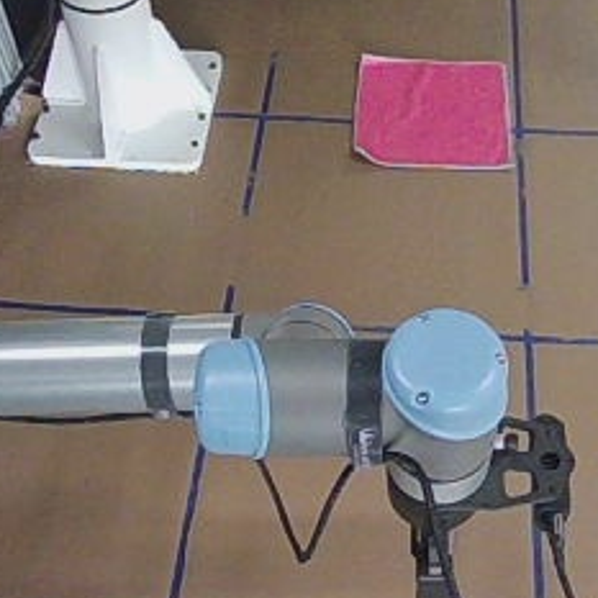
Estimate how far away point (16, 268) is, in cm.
130.1
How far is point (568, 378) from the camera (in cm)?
120.1
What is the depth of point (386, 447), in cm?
58.6
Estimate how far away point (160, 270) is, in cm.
129.7
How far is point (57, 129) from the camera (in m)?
1.438
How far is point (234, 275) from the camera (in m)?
1.298
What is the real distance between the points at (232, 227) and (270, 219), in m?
0.056
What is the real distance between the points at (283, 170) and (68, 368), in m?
0.762
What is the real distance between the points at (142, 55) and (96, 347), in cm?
77.3
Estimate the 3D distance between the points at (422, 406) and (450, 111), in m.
1.019
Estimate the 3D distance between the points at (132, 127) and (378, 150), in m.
0.373
